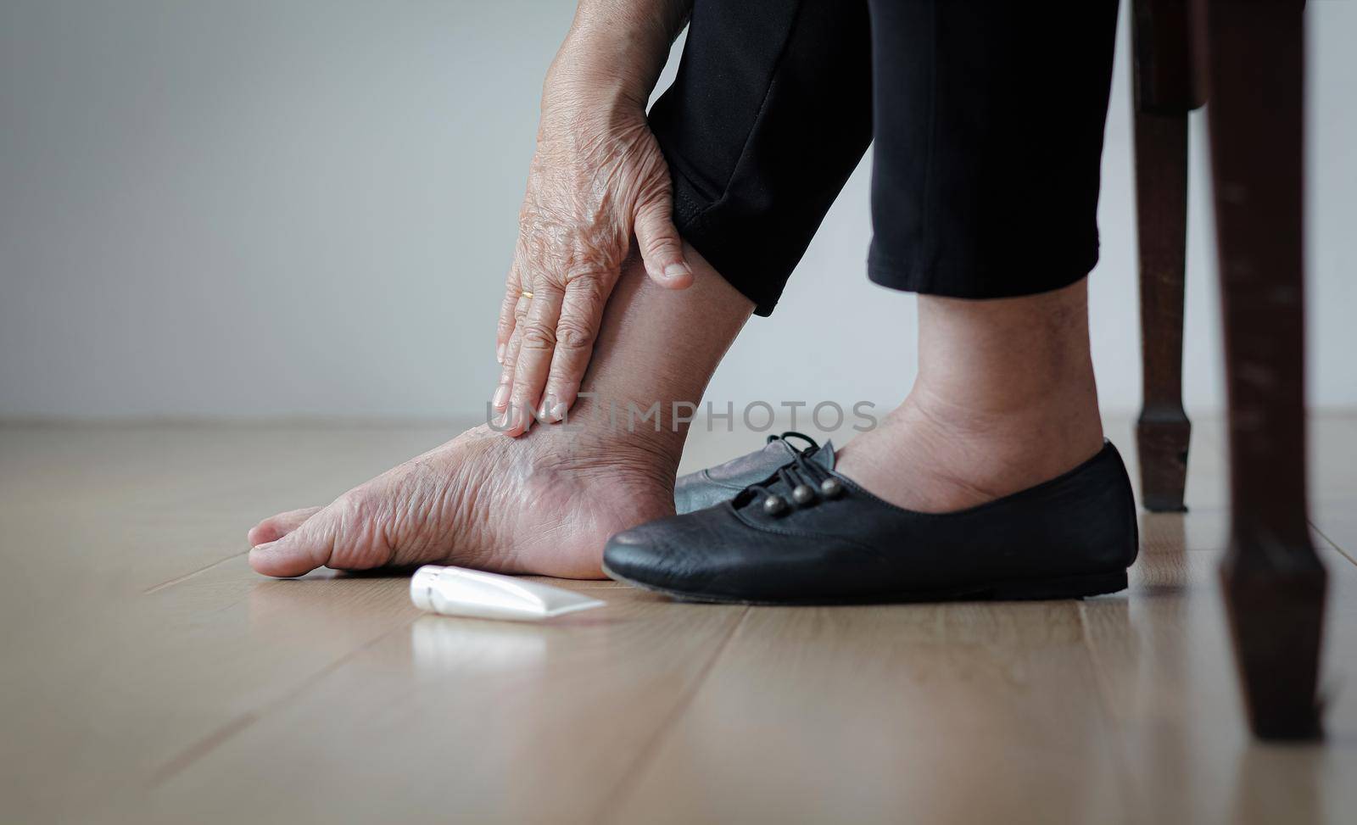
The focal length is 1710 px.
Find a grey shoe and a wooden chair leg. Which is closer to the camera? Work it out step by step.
Grey shoe: pixel (746, 471), depth ≈ 91.2 cm
Wooden chair leg: pixel (1162, 307), depth ≈ 104.1 cm
Compare the depths: 91.2 < 104.1
Closer to the camera: grey shoe
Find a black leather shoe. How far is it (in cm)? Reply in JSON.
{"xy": [889, 544], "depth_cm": 74.1}
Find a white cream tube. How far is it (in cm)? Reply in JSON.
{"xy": [492, 594], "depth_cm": 73.2}
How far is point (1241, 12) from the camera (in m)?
0.550
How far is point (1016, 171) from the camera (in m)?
0.681
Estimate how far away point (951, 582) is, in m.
0.745
